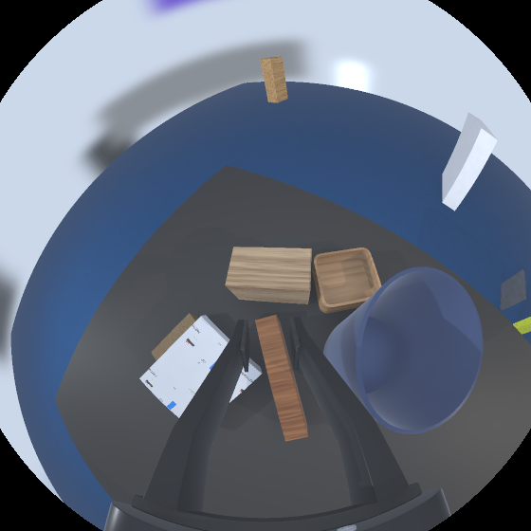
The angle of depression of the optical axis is 62 deg.
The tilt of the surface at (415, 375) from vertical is 0 deg.
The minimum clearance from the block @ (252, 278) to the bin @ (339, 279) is 0.4 centimeters.
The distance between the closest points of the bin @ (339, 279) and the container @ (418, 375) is 1.1 centimeters.
